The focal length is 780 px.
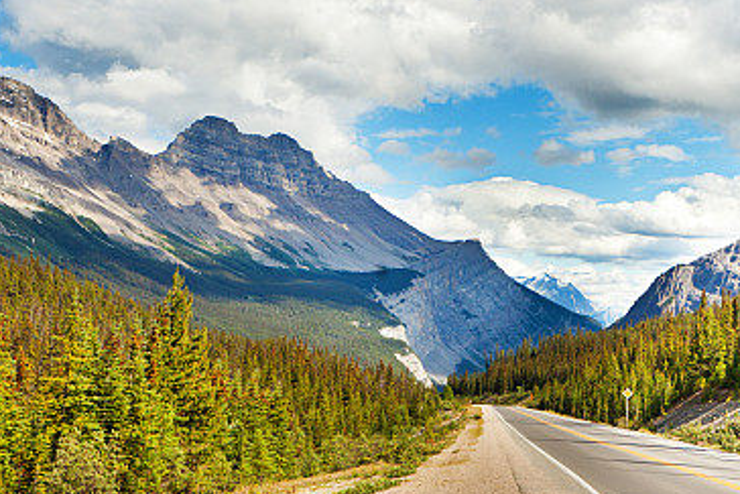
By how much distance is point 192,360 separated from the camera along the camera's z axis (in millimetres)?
52306

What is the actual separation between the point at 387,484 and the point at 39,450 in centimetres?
1563

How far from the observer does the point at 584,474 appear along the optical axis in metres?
27.4

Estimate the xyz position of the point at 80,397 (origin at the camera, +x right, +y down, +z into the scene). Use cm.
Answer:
(-1227, 644, 3638)

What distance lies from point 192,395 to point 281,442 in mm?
14445

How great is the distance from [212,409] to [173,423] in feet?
24.4

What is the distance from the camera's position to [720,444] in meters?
45.4

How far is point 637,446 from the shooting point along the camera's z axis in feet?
150

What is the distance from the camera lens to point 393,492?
82.3 feet

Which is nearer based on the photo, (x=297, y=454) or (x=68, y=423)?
(x=68, y=423)

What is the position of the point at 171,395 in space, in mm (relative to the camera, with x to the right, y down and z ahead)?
(-11358, 8682, 48785)

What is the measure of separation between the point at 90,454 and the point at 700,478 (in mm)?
24103

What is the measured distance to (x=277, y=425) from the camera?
6774 cm

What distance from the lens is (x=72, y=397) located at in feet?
119

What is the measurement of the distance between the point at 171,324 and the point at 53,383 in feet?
47.1

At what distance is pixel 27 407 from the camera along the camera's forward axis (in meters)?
38.1

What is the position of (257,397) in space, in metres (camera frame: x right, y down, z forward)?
(-8.52, 11.86, 64.58)

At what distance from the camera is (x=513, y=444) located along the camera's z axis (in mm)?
47988

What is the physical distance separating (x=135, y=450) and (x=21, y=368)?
164 ft
